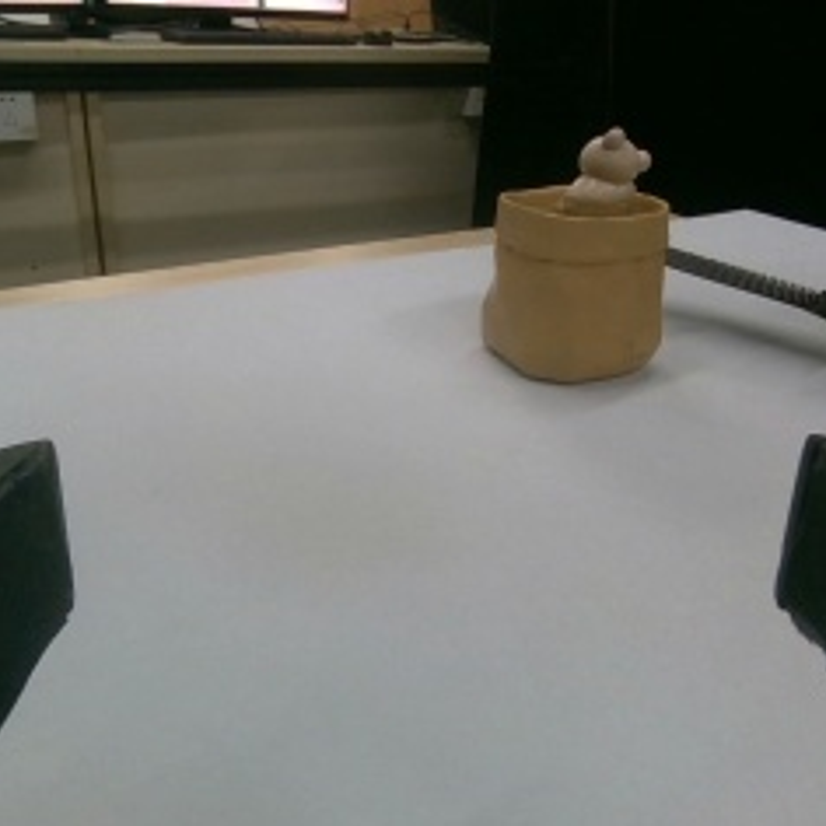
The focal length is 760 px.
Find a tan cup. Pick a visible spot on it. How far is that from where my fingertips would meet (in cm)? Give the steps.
Where the fingertips would meet: at (412, 471), depth ≈ 11.4 cm
Tan cup: at (572, 313), depth ≈ 33.7 cm
Forward = object depth - fingertip depth = 33.7 - 11.4 = 22.3 cm
Right of the fingertips ≈ 9.0 cm
Down from the fingertips ≈ -5.5 cm
Straight-line distance = sqrt(forward^2 + right^2 + down^2) = sqrt(22.3^2 + 9.0^2 + (-5.5)^2) = 24.7 cm
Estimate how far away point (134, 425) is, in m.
0.309
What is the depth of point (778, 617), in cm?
22.2
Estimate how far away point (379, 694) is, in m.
0.194
